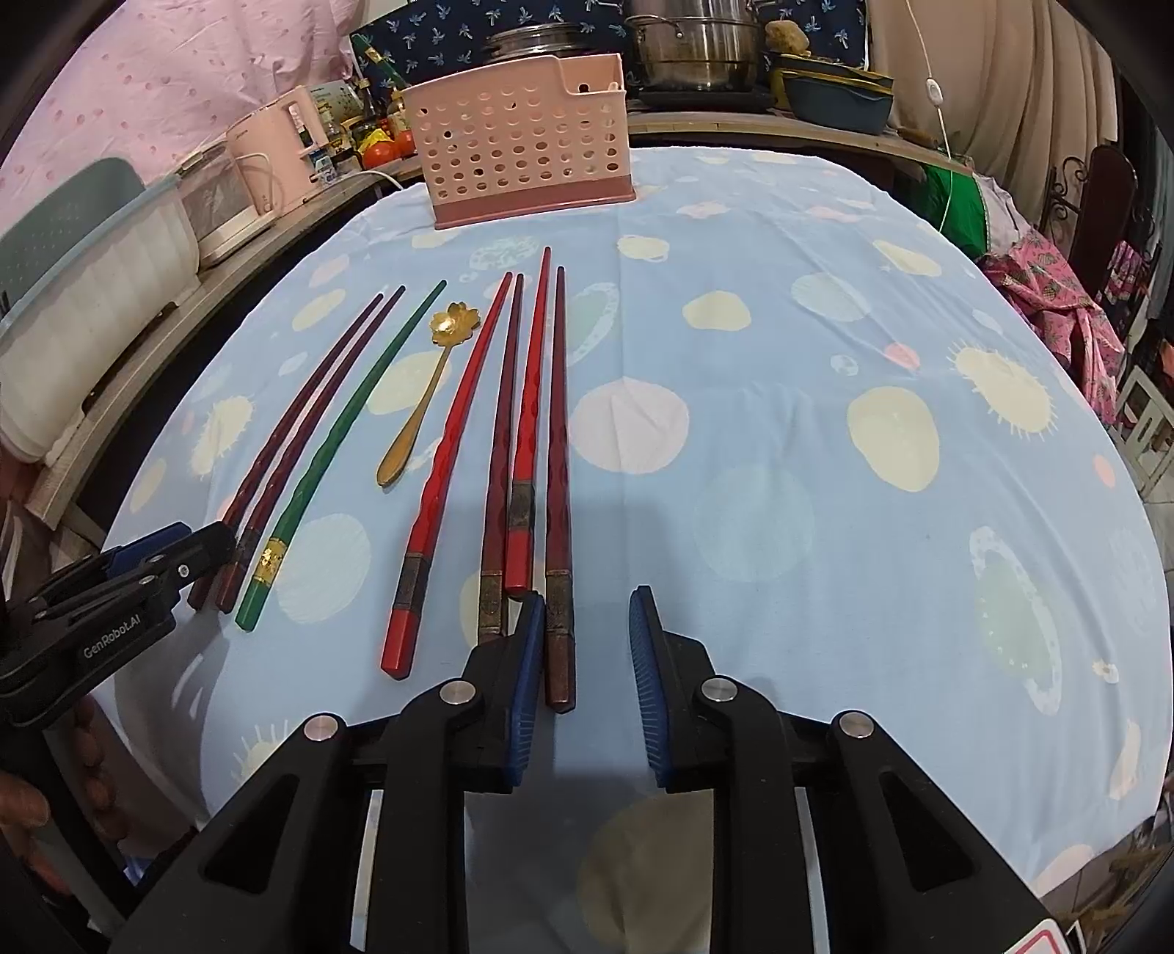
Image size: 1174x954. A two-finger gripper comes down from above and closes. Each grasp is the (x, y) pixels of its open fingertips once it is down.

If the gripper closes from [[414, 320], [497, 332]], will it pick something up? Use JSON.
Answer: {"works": true}

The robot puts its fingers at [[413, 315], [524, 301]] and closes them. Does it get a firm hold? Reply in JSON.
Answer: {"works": false, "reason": "slips"}

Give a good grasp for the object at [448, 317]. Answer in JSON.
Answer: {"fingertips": [[400, 332], [514, 318]]}

